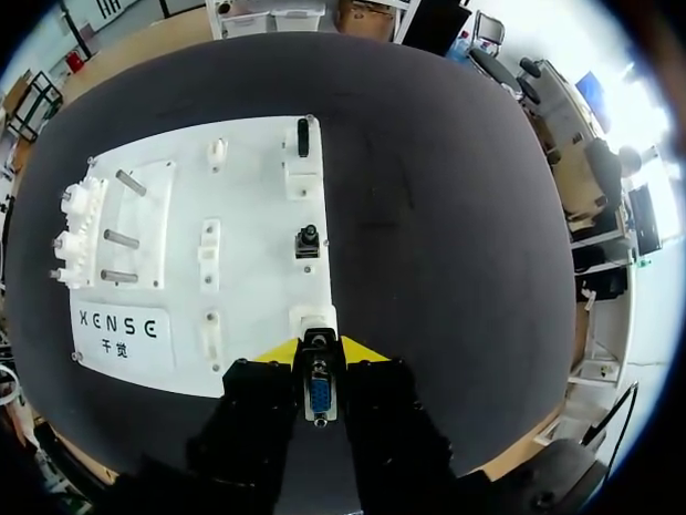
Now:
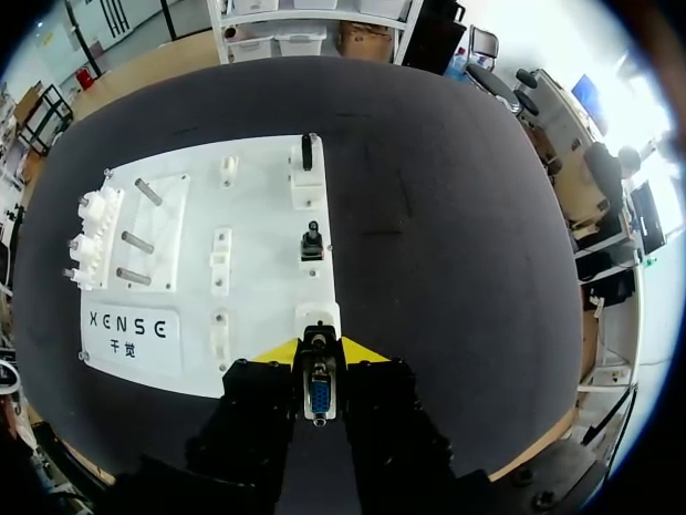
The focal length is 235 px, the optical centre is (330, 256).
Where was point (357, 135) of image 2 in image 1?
[357, 118]
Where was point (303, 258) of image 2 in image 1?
[298, 255]
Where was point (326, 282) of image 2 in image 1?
[322, 280]
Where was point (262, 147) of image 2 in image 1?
[254, 130]
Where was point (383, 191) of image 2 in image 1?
[382, 179]
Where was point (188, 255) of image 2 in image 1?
[175, 249]
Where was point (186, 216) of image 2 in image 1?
[172, 207]
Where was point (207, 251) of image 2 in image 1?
[195, 246]
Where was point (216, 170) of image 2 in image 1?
[203, 155]
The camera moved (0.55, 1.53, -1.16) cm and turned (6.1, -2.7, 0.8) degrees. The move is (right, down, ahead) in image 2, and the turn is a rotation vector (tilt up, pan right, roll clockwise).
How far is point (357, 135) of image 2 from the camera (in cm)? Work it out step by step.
In image 1: (357, 118)
Lens distortion: too large to triangulate
Depth by eye ≈ 24.4 cm
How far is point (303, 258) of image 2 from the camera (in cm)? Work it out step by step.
In image 1: (298, 255)
Lens distortion: small
Without the rotation = (298, 255) rotated by (-6.1, 2.7, -0.8) degrees = (309, 280)
Disparity in y = 280 - 258 = 22 px
Pixels from centre = 280 - 256 = 24 px
Depth = (focal length * move down - pixels from centre * move ahead) / disparity = (235 * 1.53 - 24 * (-1.16)) / 22 = (359.55 - (-27.84)) / 22 = 387.39 / 22 = 17.6 cm
